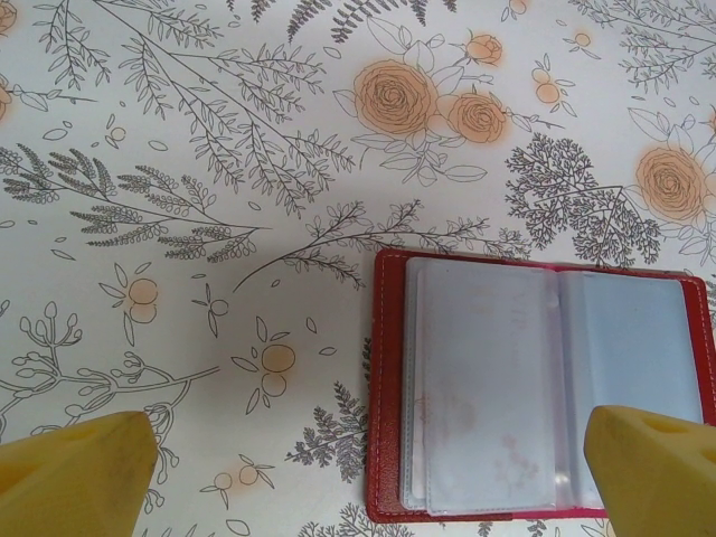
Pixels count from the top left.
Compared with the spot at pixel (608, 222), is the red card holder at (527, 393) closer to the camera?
Yes.

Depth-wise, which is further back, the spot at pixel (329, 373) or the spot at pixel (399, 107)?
The spot at pixel (399, 107).

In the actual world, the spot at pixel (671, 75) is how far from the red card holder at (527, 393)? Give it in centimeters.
20 cm.

